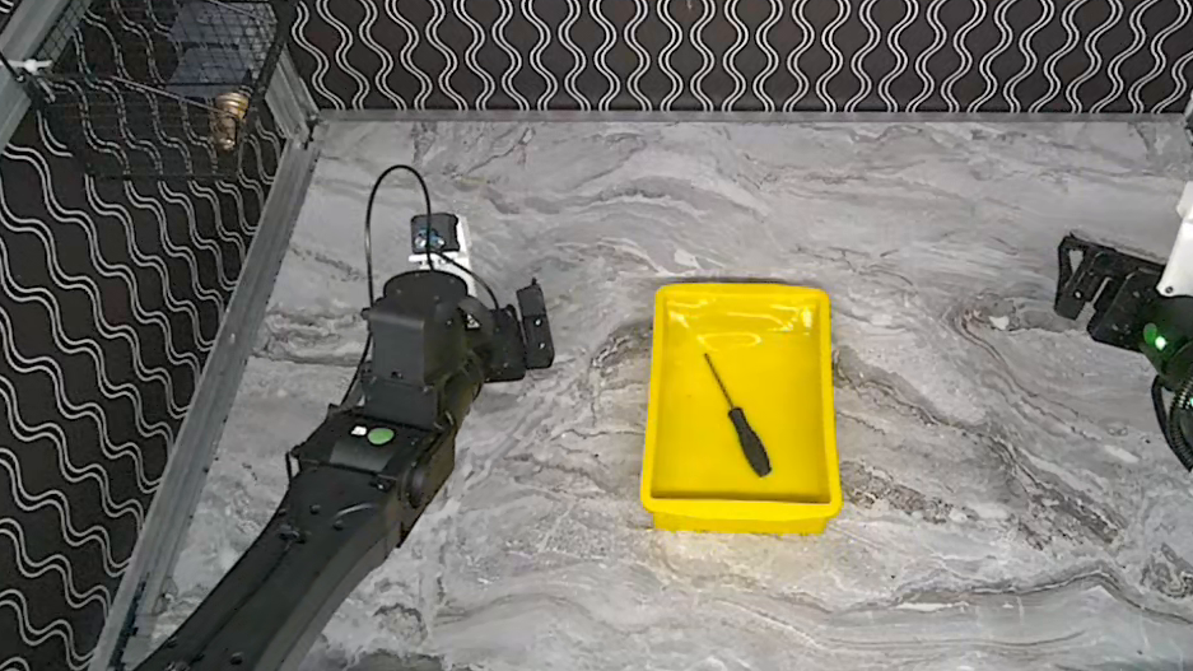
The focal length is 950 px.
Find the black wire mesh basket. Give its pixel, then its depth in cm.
(158, 21), 96.1 cm
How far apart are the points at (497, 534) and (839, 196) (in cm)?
54.8
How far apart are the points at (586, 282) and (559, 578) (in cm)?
32.8
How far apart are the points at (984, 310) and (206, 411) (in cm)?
85.4
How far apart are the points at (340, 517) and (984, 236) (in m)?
0.792
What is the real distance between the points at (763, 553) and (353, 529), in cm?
44.3
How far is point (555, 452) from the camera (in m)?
0.946
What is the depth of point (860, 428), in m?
0.959
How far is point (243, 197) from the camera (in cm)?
114.0
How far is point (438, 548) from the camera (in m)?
0.884
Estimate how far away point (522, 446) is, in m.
0.947
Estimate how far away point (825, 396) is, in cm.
89.9
